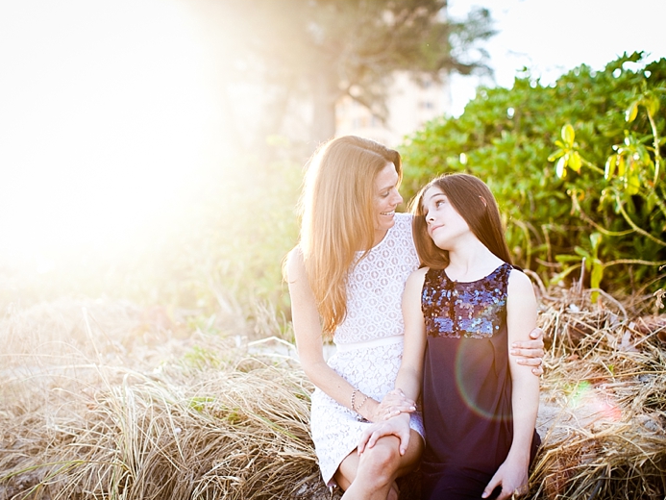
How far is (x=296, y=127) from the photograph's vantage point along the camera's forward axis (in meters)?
12.6

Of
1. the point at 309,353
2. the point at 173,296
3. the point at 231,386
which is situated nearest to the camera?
the point at 309,353

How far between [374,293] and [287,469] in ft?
2.32

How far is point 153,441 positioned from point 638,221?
101 inches

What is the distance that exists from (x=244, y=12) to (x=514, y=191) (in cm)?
526

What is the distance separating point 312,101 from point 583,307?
683cm

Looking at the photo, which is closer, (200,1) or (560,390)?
(560,390)

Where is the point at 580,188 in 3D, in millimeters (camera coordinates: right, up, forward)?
(1299, 320, 3202)

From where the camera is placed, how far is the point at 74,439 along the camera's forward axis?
2420 mm

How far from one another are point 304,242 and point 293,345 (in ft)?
3.64

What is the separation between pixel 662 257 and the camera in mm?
3165

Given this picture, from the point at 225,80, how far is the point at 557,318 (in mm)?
7218

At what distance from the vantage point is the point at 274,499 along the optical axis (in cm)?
211

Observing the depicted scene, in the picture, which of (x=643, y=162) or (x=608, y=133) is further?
(x=608, y=133)

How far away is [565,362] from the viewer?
2.61 metres

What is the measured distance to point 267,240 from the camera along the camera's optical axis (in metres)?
4.31

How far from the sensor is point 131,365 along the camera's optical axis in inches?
123

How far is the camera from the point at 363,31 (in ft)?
25.6

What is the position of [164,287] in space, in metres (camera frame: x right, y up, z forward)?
(-1.34, -0.30, 4.79)

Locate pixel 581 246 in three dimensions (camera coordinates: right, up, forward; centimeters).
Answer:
(140, 2, 343)

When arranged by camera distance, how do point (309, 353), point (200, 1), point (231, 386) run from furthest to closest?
point (200, 1) → point (231, 386) → point (309, 353)

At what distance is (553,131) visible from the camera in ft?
11.7
